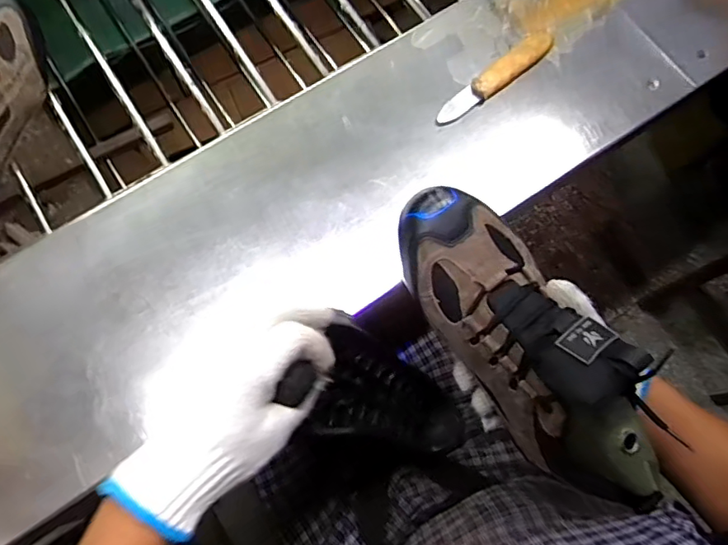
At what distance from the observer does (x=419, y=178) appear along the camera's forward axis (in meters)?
0.564

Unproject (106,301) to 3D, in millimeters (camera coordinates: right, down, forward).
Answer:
(-243, 28, 525)

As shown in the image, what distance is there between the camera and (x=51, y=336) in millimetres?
520

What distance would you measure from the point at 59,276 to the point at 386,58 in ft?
1.326

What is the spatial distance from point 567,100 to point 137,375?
519 mm

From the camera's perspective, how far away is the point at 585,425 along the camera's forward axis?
0.384 metres

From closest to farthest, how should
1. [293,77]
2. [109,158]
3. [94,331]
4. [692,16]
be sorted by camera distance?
[94,331] < [692,16] < [109,158] < [293,77]

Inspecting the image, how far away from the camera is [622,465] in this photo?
38.8 centimetres

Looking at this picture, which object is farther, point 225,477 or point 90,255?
point 90,255

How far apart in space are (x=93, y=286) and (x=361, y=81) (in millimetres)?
343

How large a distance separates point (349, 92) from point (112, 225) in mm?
279

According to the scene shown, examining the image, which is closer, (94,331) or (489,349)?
(489,349)

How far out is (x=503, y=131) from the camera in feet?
1.912

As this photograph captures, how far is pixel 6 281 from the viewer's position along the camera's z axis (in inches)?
21.15

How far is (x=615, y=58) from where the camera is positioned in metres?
0.613

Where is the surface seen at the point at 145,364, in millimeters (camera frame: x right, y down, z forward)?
(-199, 84, 506)

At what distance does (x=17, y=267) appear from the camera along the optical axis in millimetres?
539

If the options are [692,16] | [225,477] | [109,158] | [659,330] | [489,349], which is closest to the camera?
[225,477]

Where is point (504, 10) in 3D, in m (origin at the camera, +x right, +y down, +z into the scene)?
(0.160, -0.298, 0.628)

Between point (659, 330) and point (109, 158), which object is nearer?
point (109, 158)

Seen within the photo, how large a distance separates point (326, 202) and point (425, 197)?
0.164 metres

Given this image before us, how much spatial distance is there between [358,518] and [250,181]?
36.4cm

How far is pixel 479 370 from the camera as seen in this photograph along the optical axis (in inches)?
16.86
